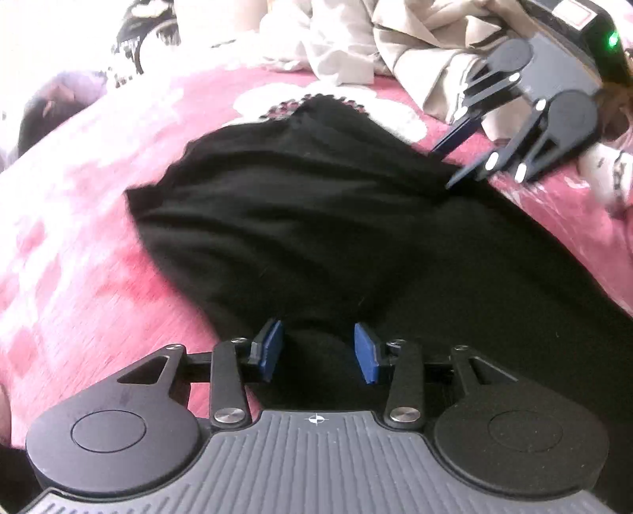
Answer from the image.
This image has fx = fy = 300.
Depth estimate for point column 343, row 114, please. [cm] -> 24.8 cm
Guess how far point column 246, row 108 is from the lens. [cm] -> 32.1 cm
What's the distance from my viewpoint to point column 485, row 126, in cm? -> 27.2 cm
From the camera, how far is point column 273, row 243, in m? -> 0.170 m
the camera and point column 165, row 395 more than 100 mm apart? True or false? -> false
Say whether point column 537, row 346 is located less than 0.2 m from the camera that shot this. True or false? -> true
